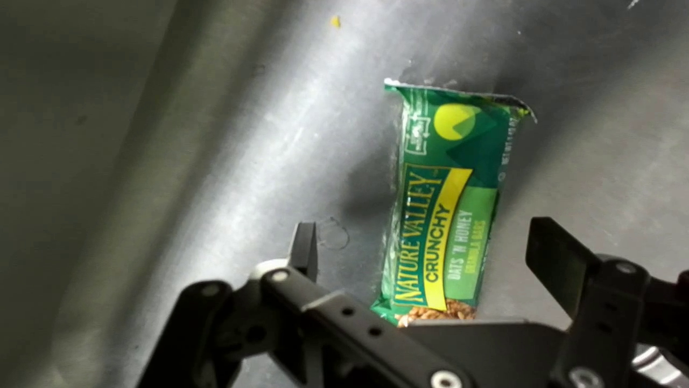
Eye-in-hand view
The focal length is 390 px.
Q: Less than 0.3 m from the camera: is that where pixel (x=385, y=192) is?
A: yes
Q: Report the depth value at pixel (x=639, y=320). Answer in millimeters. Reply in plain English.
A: The range from the camera to pixel (x=639, y=320) is 91 mm.
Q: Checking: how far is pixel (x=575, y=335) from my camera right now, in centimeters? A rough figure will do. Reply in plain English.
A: In this image, the depth of pixel (x=575, y=335) is roughly 8 cm.
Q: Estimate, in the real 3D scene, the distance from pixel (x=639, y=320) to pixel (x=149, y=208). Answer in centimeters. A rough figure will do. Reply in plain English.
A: Between pixel (x=639, y=320) and pixel (x=149, y=208), the distance is 19 cm.
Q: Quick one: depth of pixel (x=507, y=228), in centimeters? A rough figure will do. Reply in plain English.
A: Pixel (x=507, y=228) is at a depth of 17 cm.
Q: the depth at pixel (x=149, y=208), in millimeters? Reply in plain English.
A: From where the picture was taken, pixel (x=149, y=208) is about 185 mm away.
